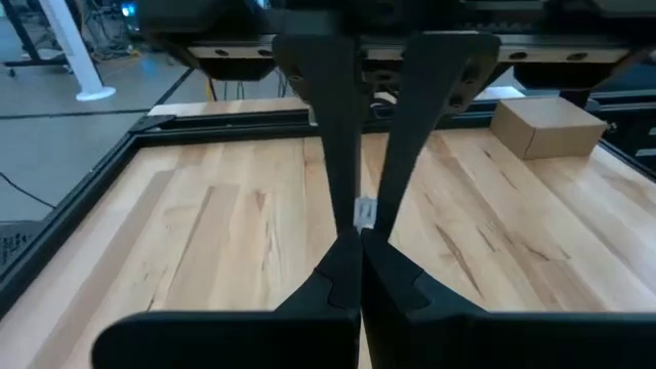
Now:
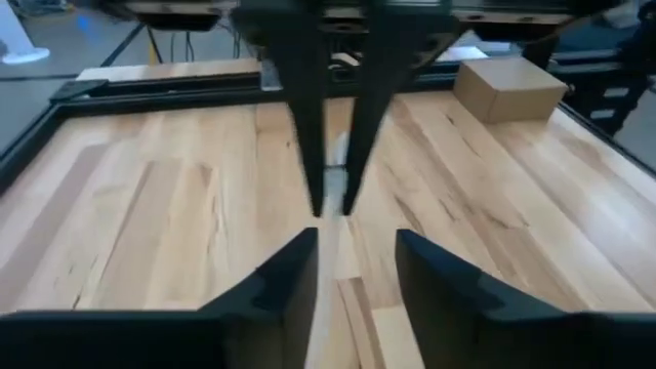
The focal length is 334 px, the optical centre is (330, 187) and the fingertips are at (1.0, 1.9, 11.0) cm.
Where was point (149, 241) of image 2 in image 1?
[211, 255]
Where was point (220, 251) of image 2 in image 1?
[274, 267]
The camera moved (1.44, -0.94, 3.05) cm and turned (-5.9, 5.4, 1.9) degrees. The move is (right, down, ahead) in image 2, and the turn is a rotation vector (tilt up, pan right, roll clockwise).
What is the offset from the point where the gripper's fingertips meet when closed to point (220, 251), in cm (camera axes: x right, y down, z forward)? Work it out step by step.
Match in image 1: (274, 267)
Lens distortion: small
Without the rotation = (274, 267) rotated by (5.9, -5.4, -1.9) degrees = (245, 235)
Parallax in x = 245 - 220 = 25 px
Pixels from centre = 245 - 330 = -85 px
Depth = (focal length × move right - pixels from centre × move ahead) / parallax = (334 × 1.44 - (-85) × 3.05) / 25 = (480.96 - (-259.25)) / 25 = 740.21 / 25 = 29.6 cm
Right of the camera = (x - centre x) × depth / focal length = (220 - 330) × 29.6 / 334 = -9.7 cm
Down from the camera = (y - centre y) × depth / focal length = (251 - 187) × 29.6 / 334 = 5.7 cm
Offset = (right, down, depth) - fingertips = (-9.7, 5.7, 29.6) - (1.0, 1.9, 11.0) = (-10.7, 3.8, 18.6) cm
Would closing now pinch that exact spot? no
